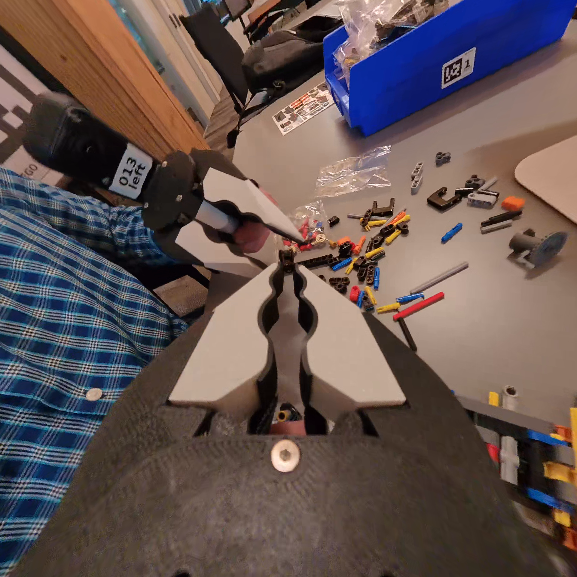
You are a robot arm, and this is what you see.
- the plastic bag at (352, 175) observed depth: 0.354 m.
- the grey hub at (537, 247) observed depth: 0.183 m.
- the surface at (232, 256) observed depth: 0.177 m.
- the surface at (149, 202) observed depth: 0.219 m.
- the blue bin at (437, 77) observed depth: 0.341 m.
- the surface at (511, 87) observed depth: 0.316 m.
